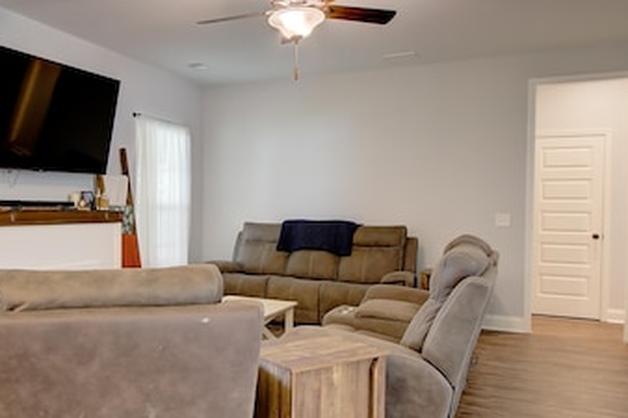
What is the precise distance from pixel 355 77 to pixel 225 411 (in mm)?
5138

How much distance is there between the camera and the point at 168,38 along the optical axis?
4.97m

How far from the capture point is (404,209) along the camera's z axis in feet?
20.7

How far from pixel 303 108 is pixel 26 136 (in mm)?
3324

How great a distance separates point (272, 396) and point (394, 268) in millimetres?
3812

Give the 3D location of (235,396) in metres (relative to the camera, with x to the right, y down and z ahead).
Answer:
(-0.25, 0.59, 1.80)

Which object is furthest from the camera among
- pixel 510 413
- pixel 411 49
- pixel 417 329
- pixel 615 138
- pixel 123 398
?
pixel 615 138

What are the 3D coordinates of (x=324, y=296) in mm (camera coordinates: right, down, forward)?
(69, 801, 5373)

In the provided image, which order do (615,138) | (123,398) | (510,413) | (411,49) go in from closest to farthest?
(123,398) < (510,413) < (411,49) < (615,138)

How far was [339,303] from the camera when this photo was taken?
5308mm

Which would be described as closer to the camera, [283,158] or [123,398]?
[123,398]

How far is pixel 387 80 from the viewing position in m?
6.35

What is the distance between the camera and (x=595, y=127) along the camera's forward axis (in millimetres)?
6789

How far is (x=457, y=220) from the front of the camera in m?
6.12

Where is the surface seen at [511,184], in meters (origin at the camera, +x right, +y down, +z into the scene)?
(1.86, -0.23, 5.95)

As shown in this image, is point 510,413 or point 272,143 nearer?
point 510,413

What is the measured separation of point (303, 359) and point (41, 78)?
10.3ft

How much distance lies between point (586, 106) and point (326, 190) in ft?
9.60

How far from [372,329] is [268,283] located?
1.96m

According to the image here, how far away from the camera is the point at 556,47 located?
5651mm

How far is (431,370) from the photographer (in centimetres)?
266

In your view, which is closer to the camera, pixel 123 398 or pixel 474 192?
pixel 123 398

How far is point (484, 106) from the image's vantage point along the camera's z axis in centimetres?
604
